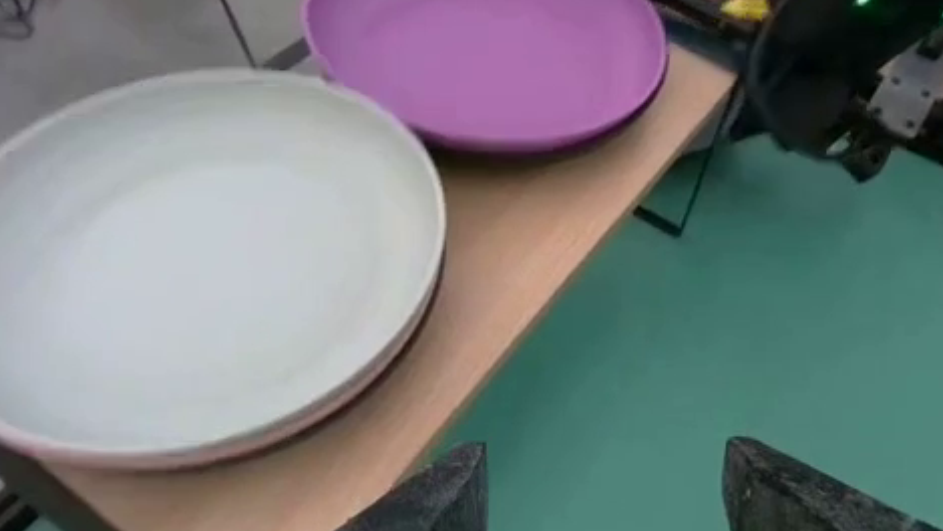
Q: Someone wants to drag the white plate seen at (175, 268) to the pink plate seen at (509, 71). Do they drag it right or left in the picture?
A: right
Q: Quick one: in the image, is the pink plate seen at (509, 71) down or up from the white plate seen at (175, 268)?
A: up
